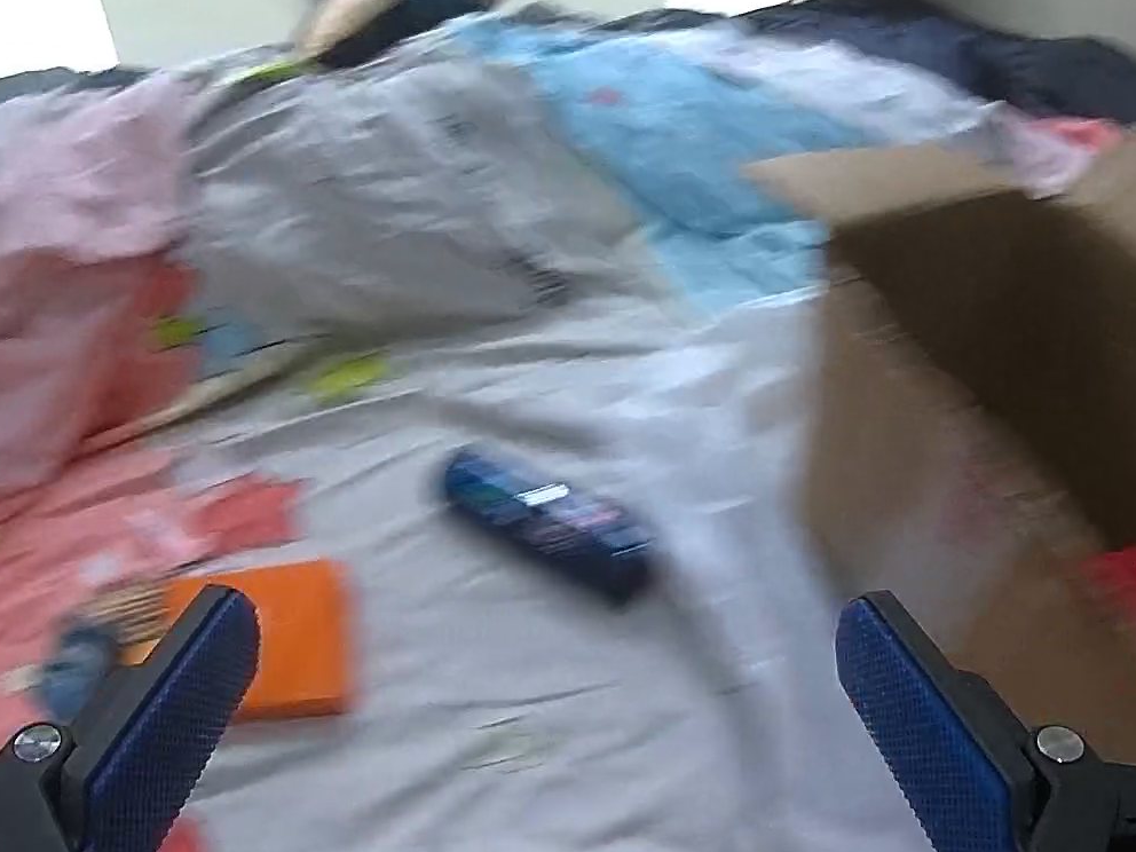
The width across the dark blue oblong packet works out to 44 millimetres.
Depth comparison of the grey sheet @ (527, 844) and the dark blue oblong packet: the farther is the dark blue oblong packet.
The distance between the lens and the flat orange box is 310 millimetres.
